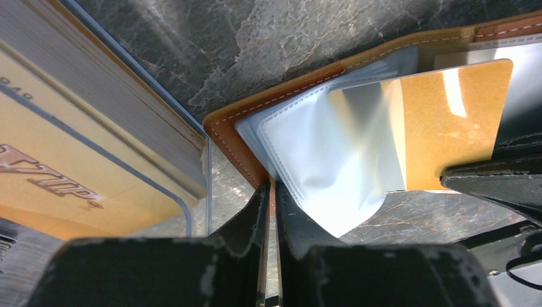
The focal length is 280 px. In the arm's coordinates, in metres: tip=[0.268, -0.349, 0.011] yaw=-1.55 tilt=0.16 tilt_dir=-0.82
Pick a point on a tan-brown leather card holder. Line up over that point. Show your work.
Tan-brown leather card holder: at (522, 25)
Where the gripper would land: (270, 183)
Error right in the picture ≈ 0.079 m
Error up in the picture ≈ 0.086 m
Picture right, in the arm's axes = (cos(yaw), sin(yaw)) = (cos(-1.55), sin(-1.55)) = (0.021, -1.000)
Picture up, in the arm's axes = (-sin(yaw), cos(yaw)) = (1.000, 0.021)
Move = error right · picture right + error up · picture up = 0.079 · (0.021, -1.000) + 0.086 · (1.000, 0.021) = (0.088, -0.077) m
Goal = tip + move = (0.268, -0.349) + (0.088, -0.077) = (0.356, -0.426) m
Length of the move = √(0.088² + (-0.077)²) = 0.117 m
Lined up already (within 0.02 m)? 0.117 ≥ 0.02, so no
